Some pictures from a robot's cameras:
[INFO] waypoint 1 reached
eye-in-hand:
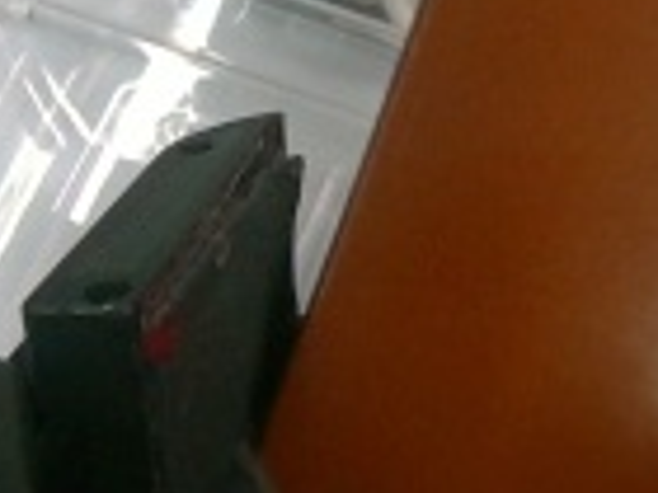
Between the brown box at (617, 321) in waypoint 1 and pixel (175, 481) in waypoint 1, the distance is 34 mm.
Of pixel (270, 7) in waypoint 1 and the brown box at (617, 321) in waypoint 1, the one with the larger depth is pixel (270, 7) in waypoint 1.
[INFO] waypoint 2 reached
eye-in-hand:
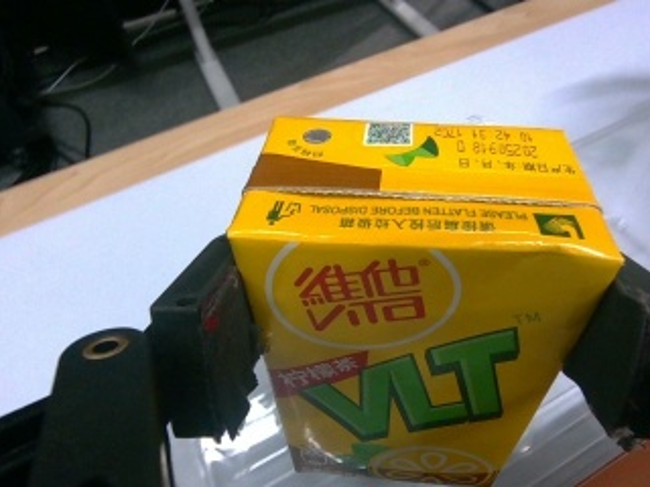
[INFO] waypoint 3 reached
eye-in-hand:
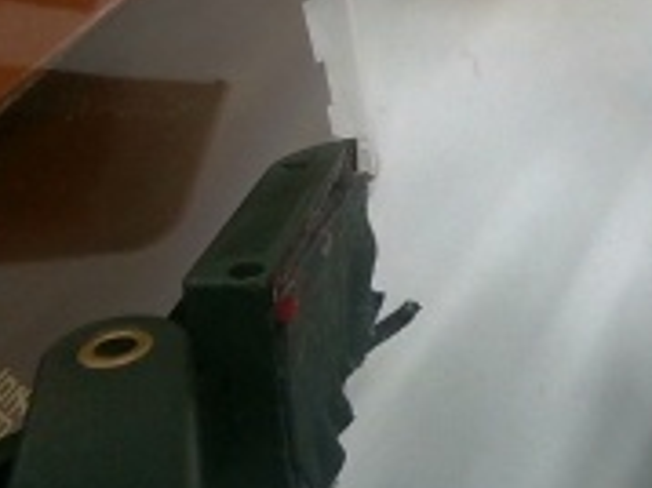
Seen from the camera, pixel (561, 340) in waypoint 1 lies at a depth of 78 mm.
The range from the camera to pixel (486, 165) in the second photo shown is 88 mm.
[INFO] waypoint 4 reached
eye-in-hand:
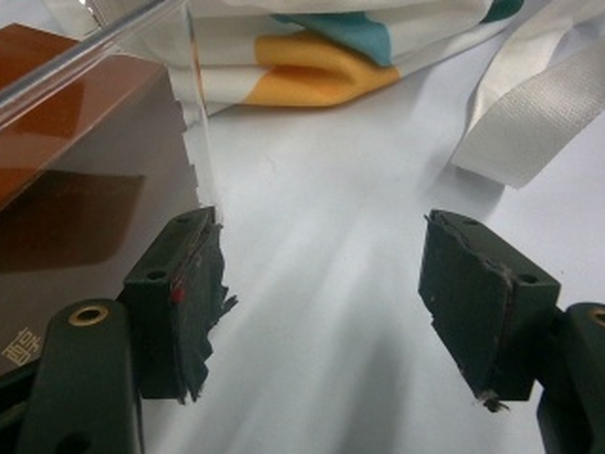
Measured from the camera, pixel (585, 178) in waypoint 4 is 164 mm away.
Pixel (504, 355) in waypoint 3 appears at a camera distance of 122 mm.
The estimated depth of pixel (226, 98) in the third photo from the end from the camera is 1428 mm.
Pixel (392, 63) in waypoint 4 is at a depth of 168 mm.
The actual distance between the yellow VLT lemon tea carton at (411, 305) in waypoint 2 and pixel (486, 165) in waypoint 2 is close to 33 mm.
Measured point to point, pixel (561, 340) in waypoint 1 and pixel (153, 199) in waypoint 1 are 36 mm apart.
